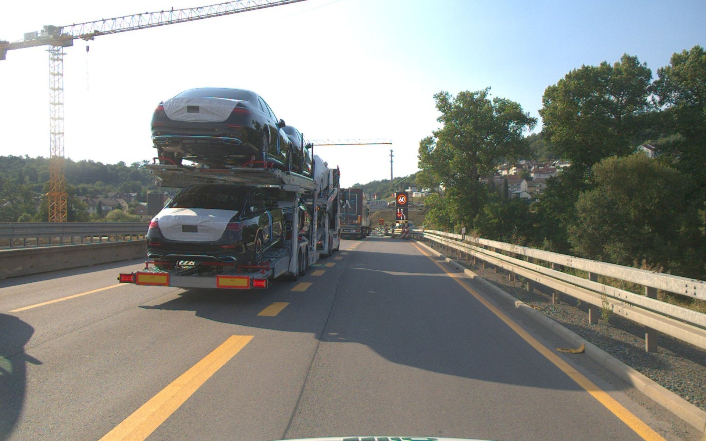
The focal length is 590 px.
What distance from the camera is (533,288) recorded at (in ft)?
43.2

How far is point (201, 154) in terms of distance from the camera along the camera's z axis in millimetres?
10488

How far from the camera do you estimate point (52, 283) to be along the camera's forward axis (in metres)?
12.7

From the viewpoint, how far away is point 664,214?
7178 cm

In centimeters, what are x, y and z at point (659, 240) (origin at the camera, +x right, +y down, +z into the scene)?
(3590, 269, 7087)

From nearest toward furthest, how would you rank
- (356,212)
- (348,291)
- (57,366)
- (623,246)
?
(57,366)
(348,291)
(356,212)
(623,246)

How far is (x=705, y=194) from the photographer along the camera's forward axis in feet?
256

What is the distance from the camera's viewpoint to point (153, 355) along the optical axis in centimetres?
641

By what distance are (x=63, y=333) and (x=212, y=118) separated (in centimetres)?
384

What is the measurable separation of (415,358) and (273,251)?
7022 millimetres

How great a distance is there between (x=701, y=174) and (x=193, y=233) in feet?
263

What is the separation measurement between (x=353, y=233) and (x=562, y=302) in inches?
1514

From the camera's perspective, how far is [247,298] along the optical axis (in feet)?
33.0

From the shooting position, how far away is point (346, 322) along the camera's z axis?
345 inches

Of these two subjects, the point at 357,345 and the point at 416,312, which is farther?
the point at 416,312

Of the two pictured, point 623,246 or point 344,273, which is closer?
point 344,273

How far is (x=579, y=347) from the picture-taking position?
7.24 meters

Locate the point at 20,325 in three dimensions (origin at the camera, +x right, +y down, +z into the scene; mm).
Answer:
(-4529, 1387, 7954)

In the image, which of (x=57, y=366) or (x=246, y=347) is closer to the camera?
(x=57, y=366)

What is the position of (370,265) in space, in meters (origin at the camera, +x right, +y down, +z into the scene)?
(0.37, 1.53, 19.56)

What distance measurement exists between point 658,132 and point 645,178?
28.6 feet

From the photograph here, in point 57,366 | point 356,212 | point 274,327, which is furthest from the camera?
point 356,212

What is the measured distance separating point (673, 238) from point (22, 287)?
76.6 m
